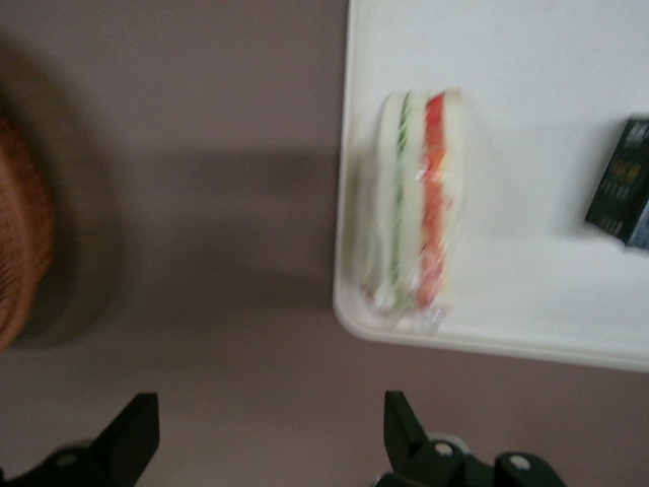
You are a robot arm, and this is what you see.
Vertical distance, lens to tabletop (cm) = 29.3
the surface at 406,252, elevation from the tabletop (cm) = 8.0
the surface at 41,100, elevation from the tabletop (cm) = 0.0
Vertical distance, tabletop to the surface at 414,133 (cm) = 6.1
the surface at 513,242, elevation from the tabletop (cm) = 0.0
